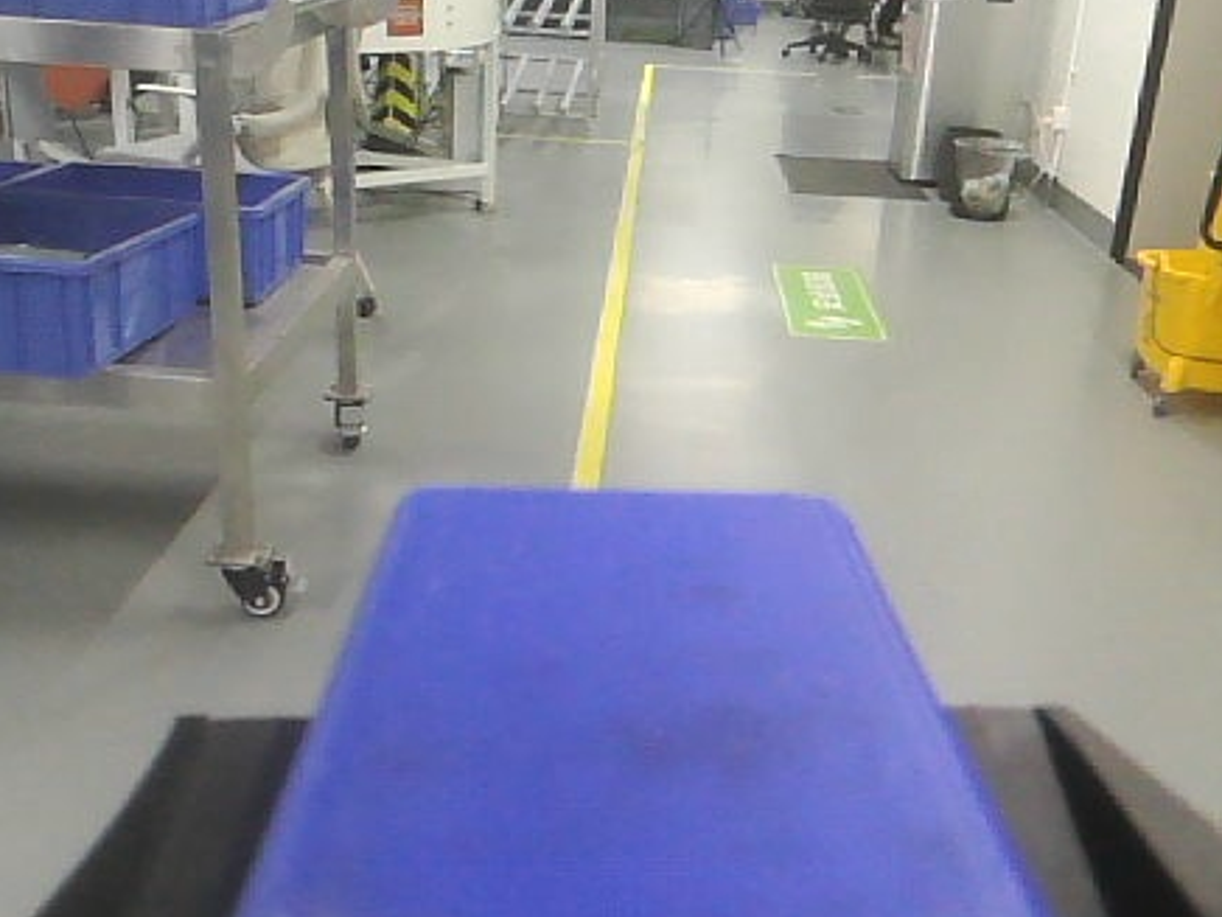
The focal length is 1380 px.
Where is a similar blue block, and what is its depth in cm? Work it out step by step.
Location: (637, 853)
Edges: (276, 818), (996, 818)
Size in pixels = 996 − 276 = 720 px
Actual size ≈ 4.0 cm
Distance from the camera = focal length × actual size ÷ size in pixels = 1380 × 4.0 ÷ 720 = 7.7 cm
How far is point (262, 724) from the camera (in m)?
0.099
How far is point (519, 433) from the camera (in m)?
2.860
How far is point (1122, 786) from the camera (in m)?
0.095
